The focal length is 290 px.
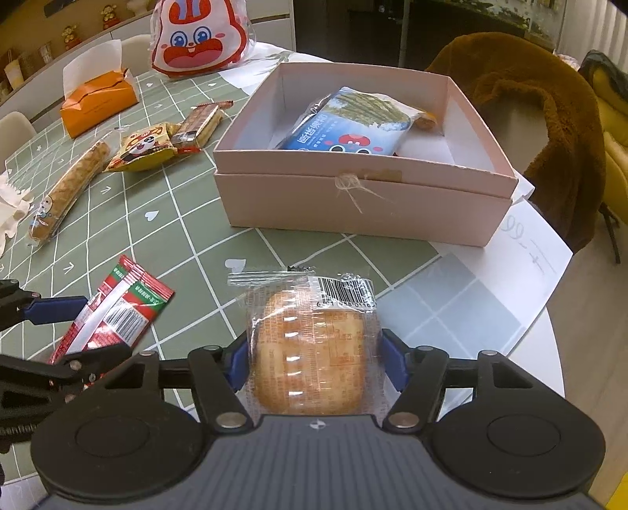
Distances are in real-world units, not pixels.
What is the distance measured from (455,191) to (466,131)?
0.114 m

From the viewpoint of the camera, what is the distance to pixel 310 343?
0.120 meters

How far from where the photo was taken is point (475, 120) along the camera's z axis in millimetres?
207

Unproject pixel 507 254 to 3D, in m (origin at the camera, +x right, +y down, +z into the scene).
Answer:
(0.153, -0.009, 0.201)

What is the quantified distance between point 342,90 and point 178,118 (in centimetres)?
24.0

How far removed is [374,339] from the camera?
0.410ft

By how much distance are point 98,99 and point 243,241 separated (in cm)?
47.5

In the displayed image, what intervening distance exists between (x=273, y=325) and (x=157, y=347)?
10.0 centimetres

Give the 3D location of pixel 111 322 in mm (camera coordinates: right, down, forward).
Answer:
(-145, 40, 167)

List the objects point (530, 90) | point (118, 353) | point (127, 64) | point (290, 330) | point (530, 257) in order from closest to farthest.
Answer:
point (290, 330) < point (118, 353) < point (530, 257) < point (530, 90) < point (127, 64)

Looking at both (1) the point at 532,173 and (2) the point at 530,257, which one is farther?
(1) the point at 532,173

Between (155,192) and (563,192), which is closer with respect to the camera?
(155,192)

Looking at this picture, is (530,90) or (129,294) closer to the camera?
(129,294)

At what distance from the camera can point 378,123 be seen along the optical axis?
0.233m

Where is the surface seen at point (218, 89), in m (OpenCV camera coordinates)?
(-0.161, -0.287, 0.398)

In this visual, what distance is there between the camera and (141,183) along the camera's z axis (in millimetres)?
266

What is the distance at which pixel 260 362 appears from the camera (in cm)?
11.6

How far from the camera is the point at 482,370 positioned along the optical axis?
0.240ft

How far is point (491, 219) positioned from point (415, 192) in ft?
0.207

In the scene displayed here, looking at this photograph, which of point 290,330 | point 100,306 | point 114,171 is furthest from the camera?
point 114,171

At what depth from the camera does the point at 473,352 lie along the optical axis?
159 millimetres

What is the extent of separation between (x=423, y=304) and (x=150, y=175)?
0.295m

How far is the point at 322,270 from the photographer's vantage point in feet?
0.641
